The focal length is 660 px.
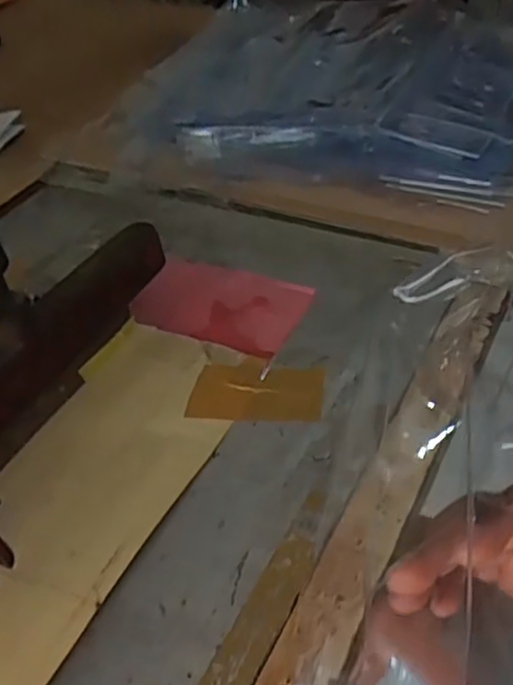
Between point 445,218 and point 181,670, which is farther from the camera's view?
point 445,218

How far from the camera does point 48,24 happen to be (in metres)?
0.995

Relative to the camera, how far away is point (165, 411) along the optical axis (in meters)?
0.415

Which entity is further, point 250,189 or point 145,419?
point 250,189

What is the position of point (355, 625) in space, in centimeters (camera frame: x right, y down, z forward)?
(4.7, 13.7, 30.1)

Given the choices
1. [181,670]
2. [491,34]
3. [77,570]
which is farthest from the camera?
[491,34]

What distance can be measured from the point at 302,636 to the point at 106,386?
21.9 cm

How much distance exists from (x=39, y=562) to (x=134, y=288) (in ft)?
0.651

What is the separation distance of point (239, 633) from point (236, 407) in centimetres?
15.3

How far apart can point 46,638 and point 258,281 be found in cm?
29.1

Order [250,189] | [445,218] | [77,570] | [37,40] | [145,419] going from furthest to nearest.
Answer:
[37,40]
[250,189]
[445,218]
[145,419]
[77,570]

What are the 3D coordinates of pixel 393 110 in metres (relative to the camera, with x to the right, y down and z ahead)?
(0.129, -0.212, 0.642)

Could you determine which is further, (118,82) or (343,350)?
(118,82)

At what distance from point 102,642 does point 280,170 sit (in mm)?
449

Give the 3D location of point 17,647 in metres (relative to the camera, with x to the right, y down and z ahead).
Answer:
(-0.114, 0.144, 0.304)

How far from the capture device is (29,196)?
2.121 feet

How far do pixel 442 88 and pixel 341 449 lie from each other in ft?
1.489

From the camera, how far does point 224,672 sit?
28.7 centimetres

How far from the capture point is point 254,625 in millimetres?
302

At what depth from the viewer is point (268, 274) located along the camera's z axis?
0.514m

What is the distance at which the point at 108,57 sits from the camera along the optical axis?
97.6 centimetres

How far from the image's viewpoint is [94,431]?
414mm

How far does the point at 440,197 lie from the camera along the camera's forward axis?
1.859 ft
